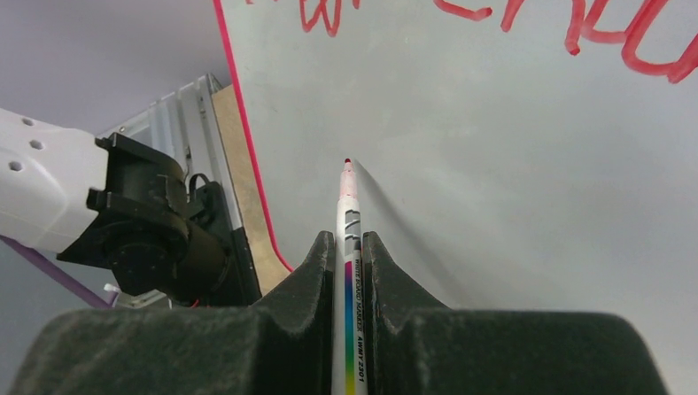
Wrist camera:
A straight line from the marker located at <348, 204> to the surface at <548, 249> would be 81 millimetres long.
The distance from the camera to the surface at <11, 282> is 447 millimetres.
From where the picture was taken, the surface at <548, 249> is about 148 millimetres away.
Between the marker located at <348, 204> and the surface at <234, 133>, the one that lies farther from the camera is the surface at <234, 133>.
